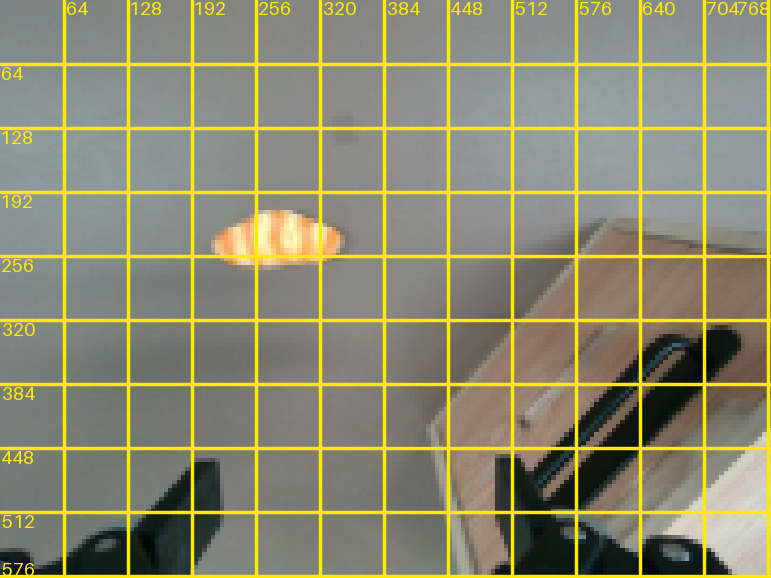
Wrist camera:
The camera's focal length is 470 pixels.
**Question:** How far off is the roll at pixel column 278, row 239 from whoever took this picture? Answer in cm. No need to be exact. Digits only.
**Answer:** 53

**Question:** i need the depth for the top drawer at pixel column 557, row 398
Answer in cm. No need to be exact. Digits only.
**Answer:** 41

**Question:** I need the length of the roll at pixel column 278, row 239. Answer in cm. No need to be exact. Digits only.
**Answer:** 14

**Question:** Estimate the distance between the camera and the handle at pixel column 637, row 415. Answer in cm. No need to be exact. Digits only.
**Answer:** 32

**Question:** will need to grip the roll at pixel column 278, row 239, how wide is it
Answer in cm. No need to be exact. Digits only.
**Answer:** 7

